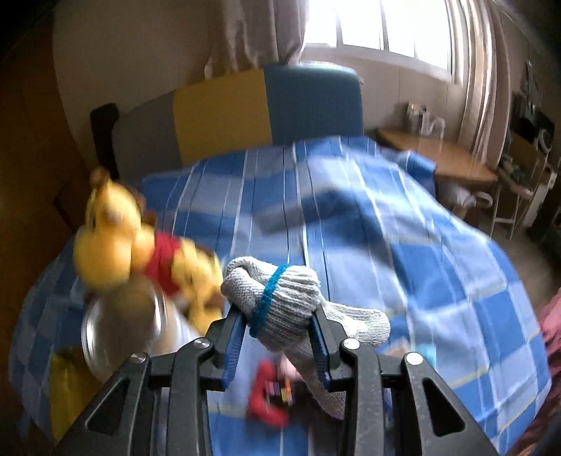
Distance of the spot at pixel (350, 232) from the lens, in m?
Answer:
Depth: 0.448m.
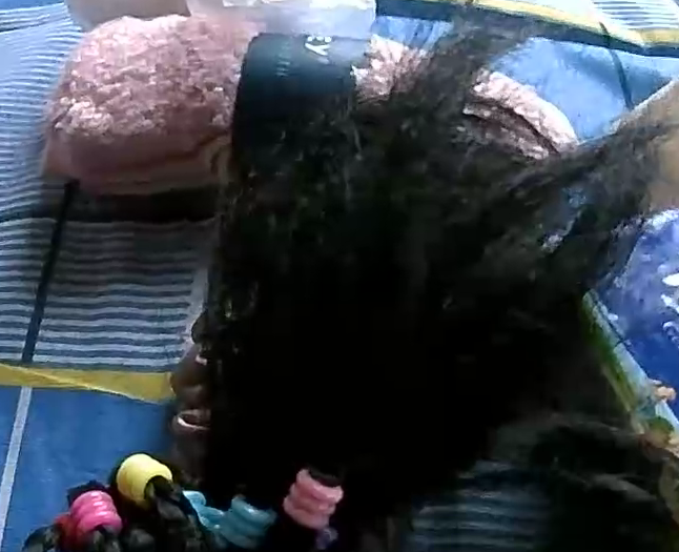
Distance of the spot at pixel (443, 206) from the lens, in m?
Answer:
Depth: 0.090m.
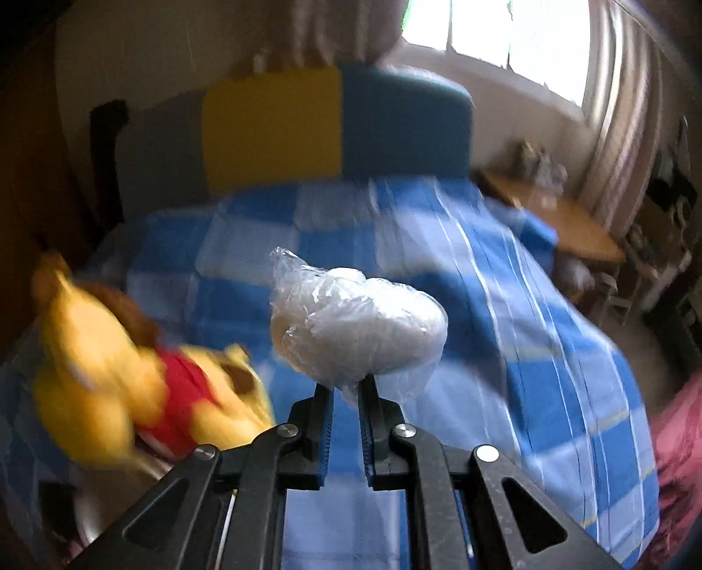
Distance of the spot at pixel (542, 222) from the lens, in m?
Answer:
Depth: 0.623m.
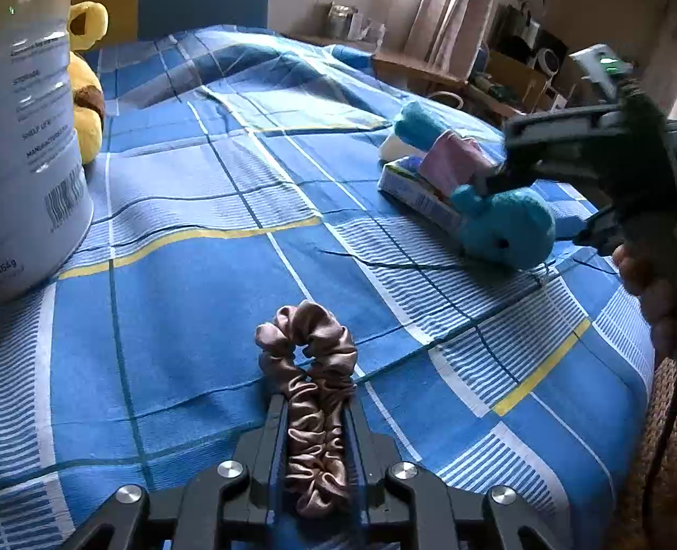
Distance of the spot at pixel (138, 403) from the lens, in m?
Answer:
Depth: 0.104m.
